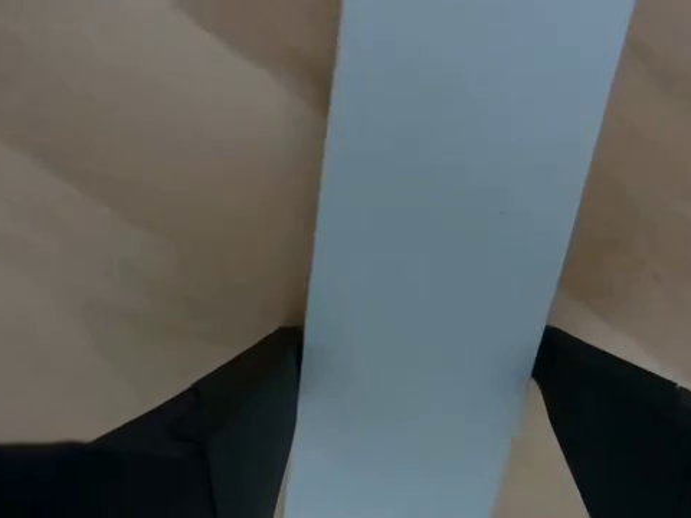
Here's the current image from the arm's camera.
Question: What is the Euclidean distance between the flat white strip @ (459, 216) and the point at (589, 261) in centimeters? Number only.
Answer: 3.7

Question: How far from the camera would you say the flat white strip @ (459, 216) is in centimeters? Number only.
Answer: 8.9

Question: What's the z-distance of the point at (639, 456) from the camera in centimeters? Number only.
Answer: 6.6

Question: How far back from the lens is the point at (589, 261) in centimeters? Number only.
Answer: 10.3

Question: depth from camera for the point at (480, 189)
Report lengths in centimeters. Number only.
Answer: 8.7

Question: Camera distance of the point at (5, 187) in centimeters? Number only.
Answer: 10.3

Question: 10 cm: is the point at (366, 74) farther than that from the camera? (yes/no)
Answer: No

